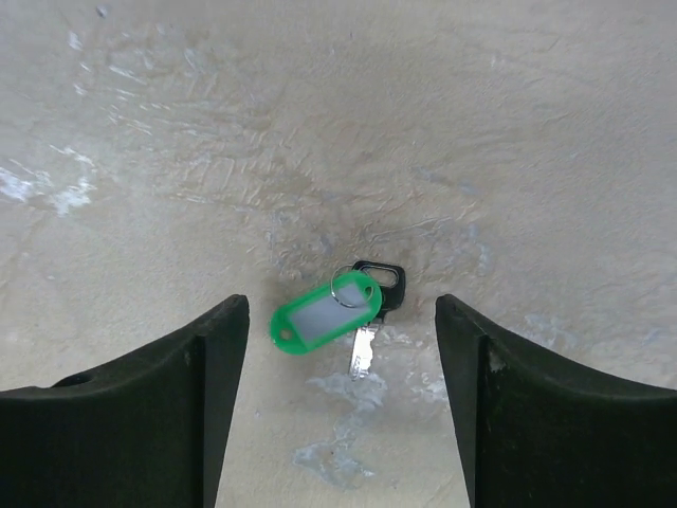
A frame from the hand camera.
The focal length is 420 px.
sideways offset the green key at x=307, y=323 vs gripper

14mm to the left

